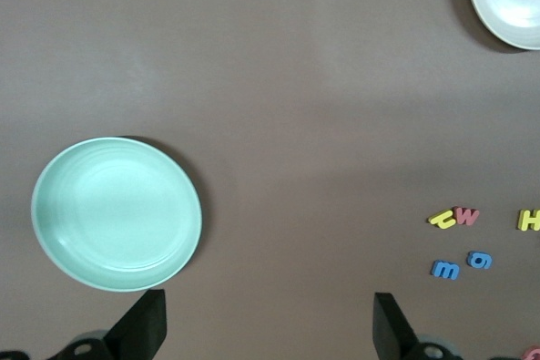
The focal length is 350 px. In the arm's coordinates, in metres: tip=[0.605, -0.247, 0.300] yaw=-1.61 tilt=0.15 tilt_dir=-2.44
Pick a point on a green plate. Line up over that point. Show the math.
Green plate: pixel (117, 206)
Going straight down, the gripper lands at: (260, 178)
Offset right in the image: about -0.184 m
Offset up in the image: about -0.028 m
Image right, in the arm's axes = (cos(yaw), sin(yaw)) = (cos(-1.61), sin(-1.61)) = (-0.039, -0.999)
Image up, in the arm's axes = (-sin(yaw), cos(yaw)) = (0.999, -0.039)
Move = offset right * image right + offset up * image up = -0.184 * (-0.039, -0.999) + (-0.028) * (0.999, -0.039) = (-0.021, 0.185) m
Goal = tip + move = (0.605, -0.247) + (-0.021, 0.185) = (0.584, -0.062) m
Length of the move = sqrt((-0.021)^2 + 0.185^2) = 0.186 m
Lined up already (within 0.02 m)? 0.186 >= 0.02, so no
